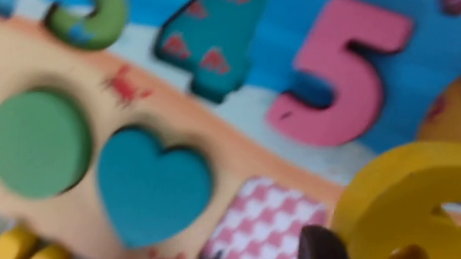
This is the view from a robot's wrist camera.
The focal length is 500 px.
Does the teal heart seen at (149,186) fit in 1.4 centimeters of space side to side? Return a boolean.
false
i need the depth for the teal heart seen at (149,186)
Answer in cm. No need to be exact. Just the number.
14
